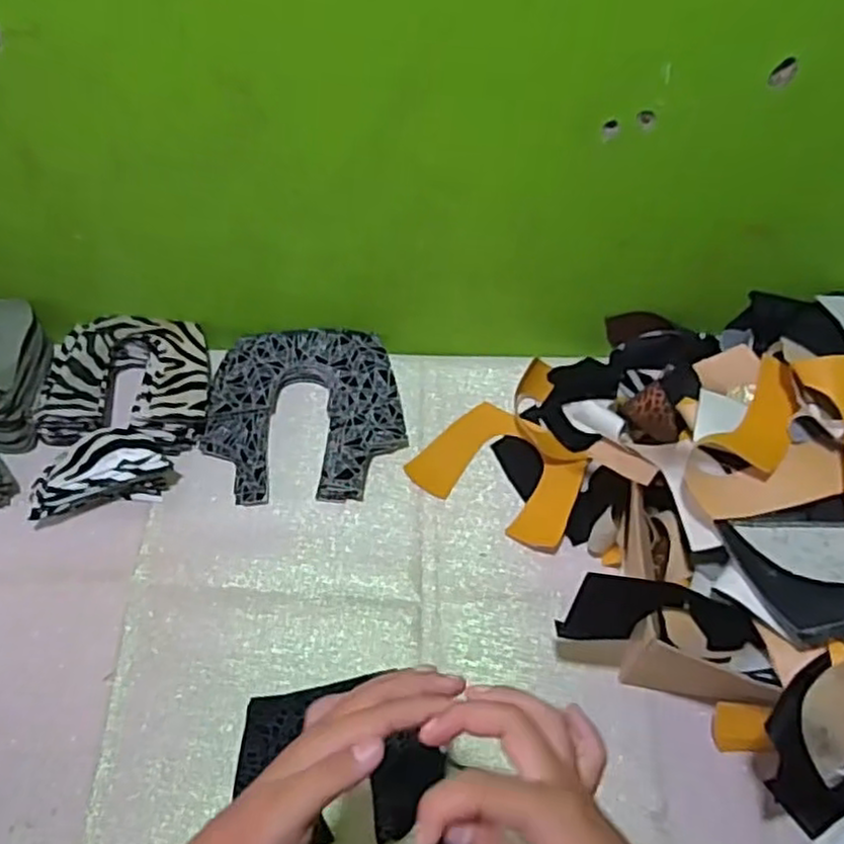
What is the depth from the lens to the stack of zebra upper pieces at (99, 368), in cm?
73.7
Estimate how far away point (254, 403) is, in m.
0.704
